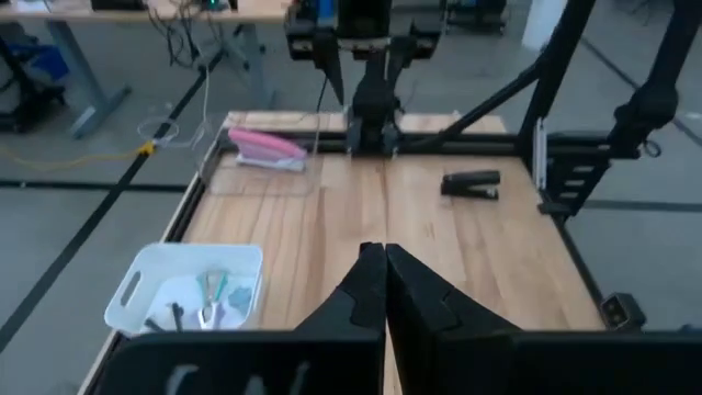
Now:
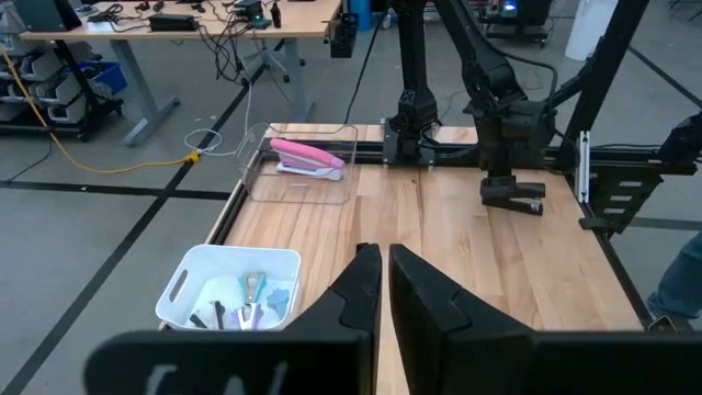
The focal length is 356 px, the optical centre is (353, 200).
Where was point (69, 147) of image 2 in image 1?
[4, 140]
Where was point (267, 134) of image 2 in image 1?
[224, 125]
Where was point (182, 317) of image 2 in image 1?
[136, 322]
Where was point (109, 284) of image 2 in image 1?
[58, 287]
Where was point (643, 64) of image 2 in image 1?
[590, 52]
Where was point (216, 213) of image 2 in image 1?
[173, 208]
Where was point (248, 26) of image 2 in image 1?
[202, 9]
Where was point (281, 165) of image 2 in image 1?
[241, 156]
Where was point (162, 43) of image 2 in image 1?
[107, 25]
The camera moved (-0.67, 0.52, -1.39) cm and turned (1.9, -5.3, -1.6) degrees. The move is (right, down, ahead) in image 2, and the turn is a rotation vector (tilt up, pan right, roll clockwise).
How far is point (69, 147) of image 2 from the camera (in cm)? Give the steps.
In image 1: (4, 140)
Lens distortion: small
With the camera's turn undone = (4, 140) rotated by (-1.9, 5.3, 1.6) degrees = (66, 148)
Disparity in x = 66 − 69 = -3 px, too small to triangulate
Depth by eye ≈ 262.7 cm
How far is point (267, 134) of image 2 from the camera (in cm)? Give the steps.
In image 1: (224, 125)
Lens distortion: small
With the camera's turn undone = (224, 125) rotated by (-1.9, 5.3, 1.6) degrees = (263, 136)
Disparity in x = 263 − 267 = -4 px, too small to triangulate
Depth by eye ≈ 97.5 cm
